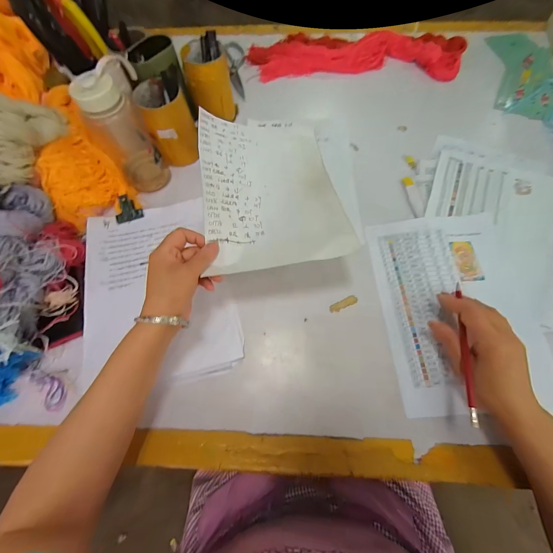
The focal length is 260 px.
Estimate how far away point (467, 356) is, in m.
0.32
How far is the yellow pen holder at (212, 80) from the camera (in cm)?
53.1
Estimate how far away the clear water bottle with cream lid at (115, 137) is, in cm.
44.4
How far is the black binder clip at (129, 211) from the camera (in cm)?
47.5
